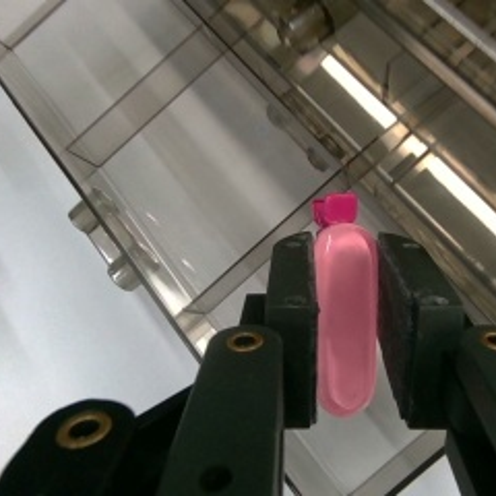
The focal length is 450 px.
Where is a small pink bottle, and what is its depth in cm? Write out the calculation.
Position in the image: (344, 249)
Edge pixels: (346, 193), (346, 416)
Size in pixels = 416 - 193 = 223 px
Physical size ≈ 5.0 cm
Distance = focal length * physical size / size in pixels = 450 * 5.0 / 223 = 10.1 cm
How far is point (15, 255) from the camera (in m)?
0.201
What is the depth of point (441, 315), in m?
0.074
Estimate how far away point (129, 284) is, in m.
0.140
